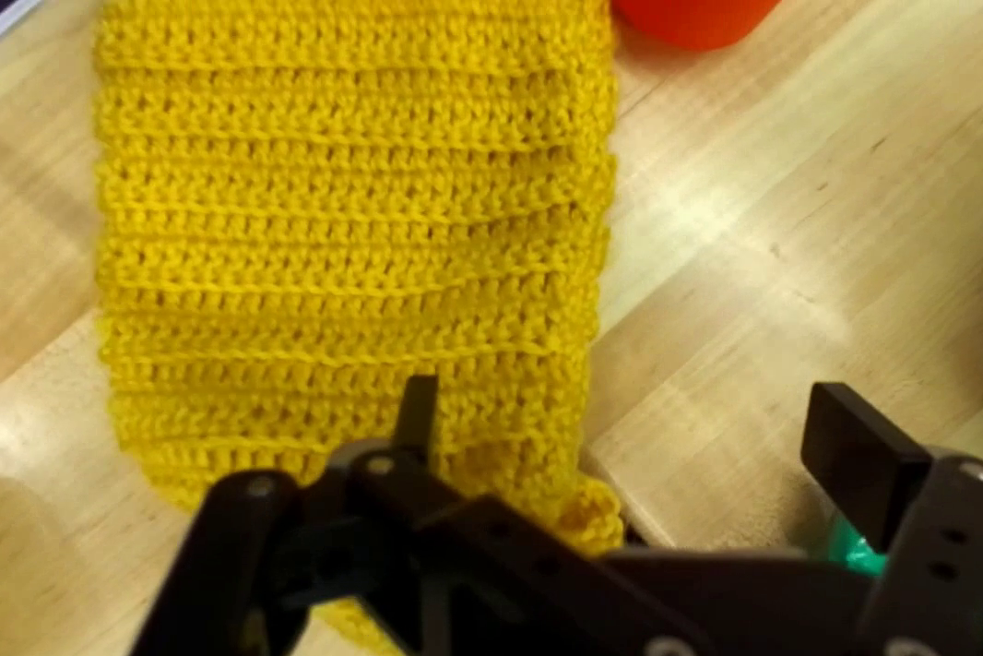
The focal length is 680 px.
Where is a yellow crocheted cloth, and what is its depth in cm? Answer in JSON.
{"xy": [356, 167], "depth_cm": 21.7}
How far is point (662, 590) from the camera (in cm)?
8.9
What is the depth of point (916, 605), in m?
0.075
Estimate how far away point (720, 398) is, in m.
0.237
